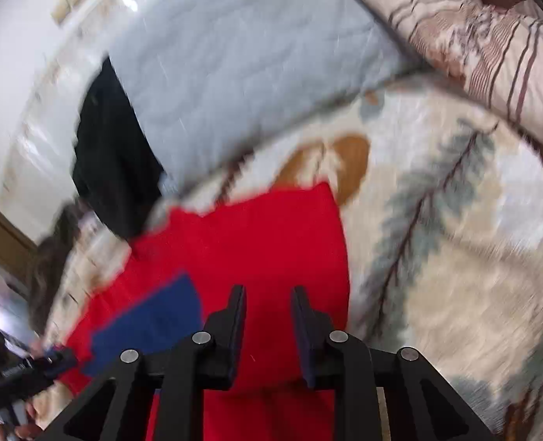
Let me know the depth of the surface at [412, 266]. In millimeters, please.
around 136 millimeters
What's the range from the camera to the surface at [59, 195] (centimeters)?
around 109.8 centimeters
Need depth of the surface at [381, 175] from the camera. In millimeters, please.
around 191 millimeters
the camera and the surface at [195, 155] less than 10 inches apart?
no
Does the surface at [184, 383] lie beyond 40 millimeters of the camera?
yes
